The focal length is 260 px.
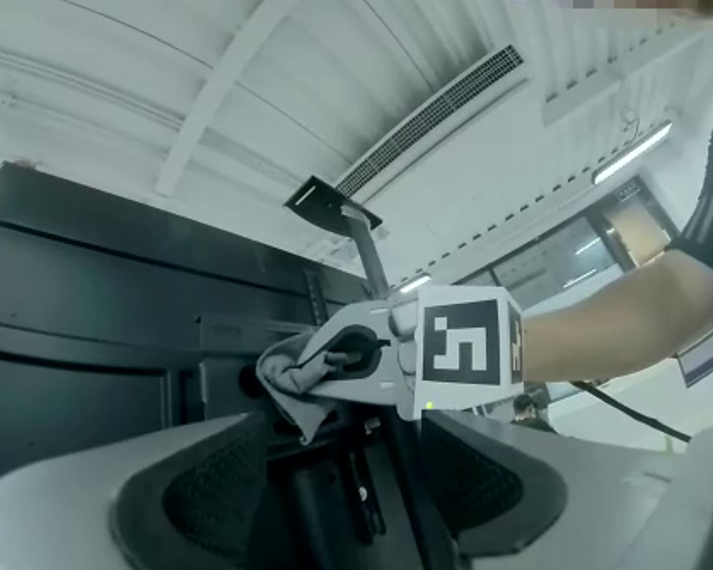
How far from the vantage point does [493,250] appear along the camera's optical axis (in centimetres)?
354.1

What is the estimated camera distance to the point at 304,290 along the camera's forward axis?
1.517 ft

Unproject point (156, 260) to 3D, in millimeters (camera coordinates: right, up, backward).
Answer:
(-259, 33, -281)

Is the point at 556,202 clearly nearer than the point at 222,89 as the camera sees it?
No

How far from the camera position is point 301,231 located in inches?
90.71

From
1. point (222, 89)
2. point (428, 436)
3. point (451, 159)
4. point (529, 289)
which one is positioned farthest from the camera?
point (529, 289)

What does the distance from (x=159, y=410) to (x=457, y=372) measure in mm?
267

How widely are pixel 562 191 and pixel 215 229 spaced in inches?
158.27

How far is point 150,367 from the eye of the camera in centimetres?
21.1

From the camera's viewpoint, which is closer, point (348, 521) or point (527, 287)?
point (348, 521)

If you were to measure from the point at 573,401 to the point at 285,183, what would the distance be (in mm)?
3950

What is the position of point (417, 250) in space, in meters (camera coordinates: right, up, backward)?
(0.801, 0.465, -3.354)

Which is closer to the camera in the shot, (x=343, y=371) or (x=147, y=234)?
(x=343, y=371)

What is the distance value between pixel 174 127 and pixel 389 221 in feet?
5.328

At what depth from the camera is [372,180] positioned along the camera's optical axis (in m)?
1.593

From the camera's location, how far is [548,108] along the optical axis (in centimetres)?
159.5

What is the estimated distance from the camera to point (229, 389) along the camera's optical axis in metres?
0.199

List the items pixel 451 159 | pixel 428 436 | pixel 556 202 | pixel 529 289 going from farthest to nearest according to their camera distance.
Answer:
pixel 529 289 > pixel 556 202 > pixel 451 159 > pixel 428 436

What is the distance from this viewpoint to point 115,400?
171 mm

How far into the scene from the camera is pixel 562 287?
3.066 metres

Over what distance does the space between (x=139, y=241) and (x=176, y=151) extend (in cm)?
132.9

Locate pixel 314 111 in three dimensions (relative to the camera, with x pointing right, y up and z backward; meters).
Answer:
(-0.241, 1.035, -1.361)

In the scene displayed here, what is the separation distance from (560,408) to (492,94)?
3441mm
